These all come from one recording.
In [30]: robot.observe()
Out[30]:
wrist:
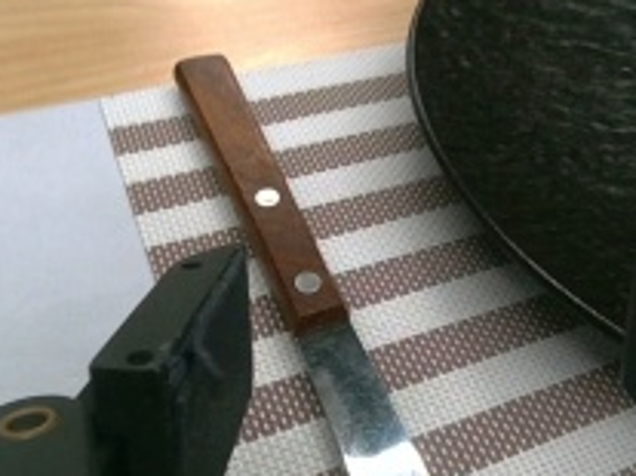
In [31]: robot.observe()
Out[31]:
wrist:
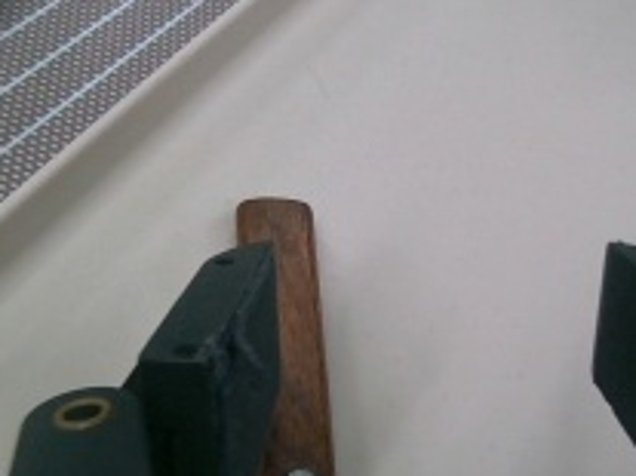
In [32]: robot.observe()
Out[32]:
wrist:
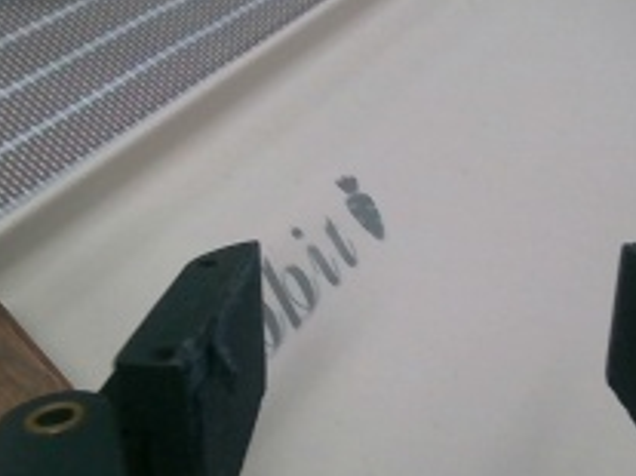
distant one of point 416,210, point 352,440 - Point 416,210.
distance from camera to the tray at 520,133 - 219 mm.
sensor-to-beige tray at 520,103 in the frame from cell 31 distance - 189 mm.
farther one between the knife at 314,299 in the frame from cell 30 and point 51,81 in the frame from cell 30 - Point 51,81 in the frame from cell 30.
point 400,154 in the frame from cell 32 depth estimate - 197 mm.
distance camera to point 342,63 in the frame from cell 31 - 185 mm.
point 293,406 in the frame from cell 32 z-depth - 148 mm.
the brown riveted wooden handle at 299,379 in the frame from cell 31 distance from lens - 115 mm.
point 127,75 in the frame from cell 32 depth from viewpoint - 185 mm.
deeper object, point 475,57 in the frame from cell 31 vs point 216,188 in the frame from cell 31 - Point 475,57 in the frame from cell 31.
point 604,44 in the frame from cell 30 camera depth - 211 mm.
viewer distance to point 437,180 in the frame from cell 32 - 197 mm.
